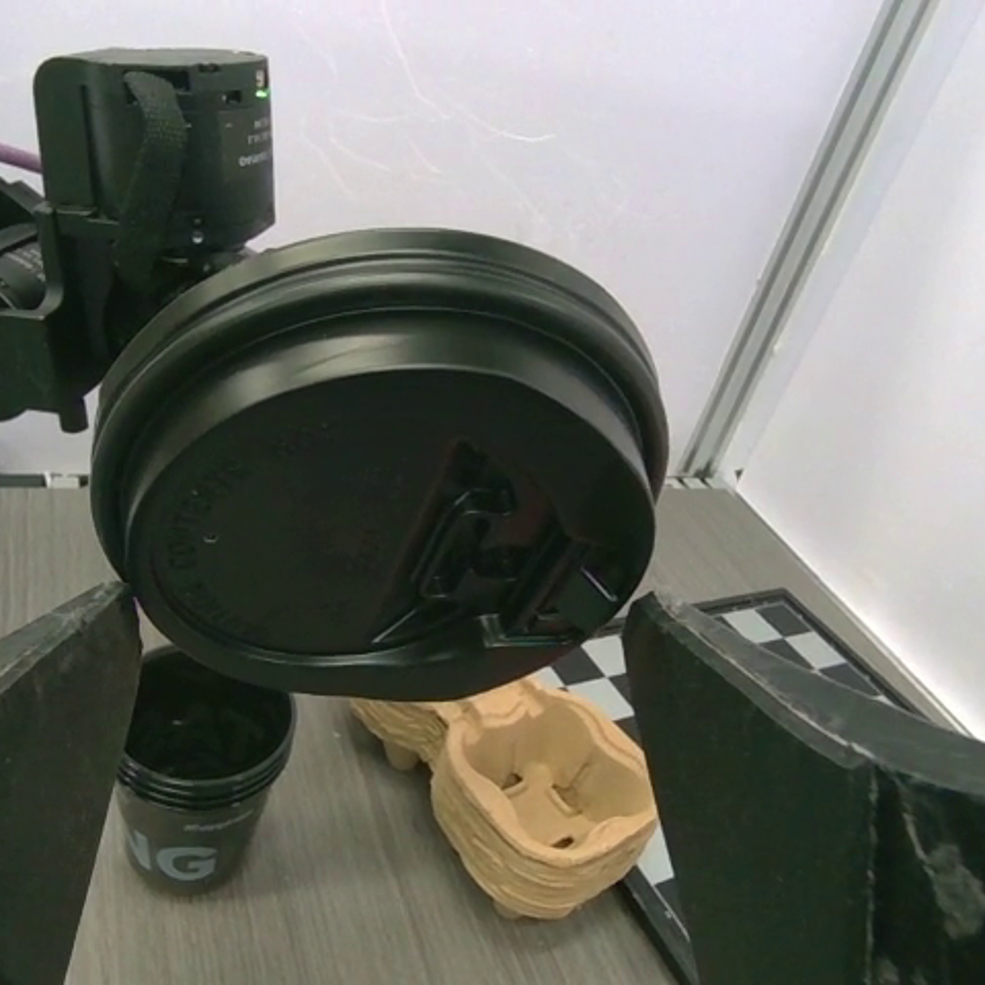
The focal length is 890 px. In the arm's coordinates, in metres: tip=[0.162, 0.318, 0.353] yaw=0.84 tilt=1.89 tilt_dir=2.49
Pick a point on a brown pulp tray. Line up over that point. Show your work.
Brown pulp tray: pixel (544, 791)
Spot straight below the gripper: (379, 611)
Gap right in the picture ~ 0.150 m
Gap up in the picture ~ 0.226 m (measured parallel to the ground, though from here the point appears below the landing spot)
Picture right, in the arm's axes = (cos(yaw), sin(yaw)) = (cos(0.84), sin(0.84)) = (0.667, 0.745)
Picture up, in the arm's axes = (-sin(yaw), cos(yaw)) = (-0.745, 0.667)
Move = gap right * picture right + gap up * picture up = 0.150 * (0.667, 0.745) + 0.226 * (-0.745, 0.667) = (-0.068, 0.262) m
Goal = tip + move = (0.162, 0.318) + (-0.068, 0.262) = (0.094, 0.580) m
Length of the move = sqrt((-0.068)**2 + 0.262**2) = 0.271 m
Lined up to begin with (within 0.02 m)? 0.271 >= 0.02, so no
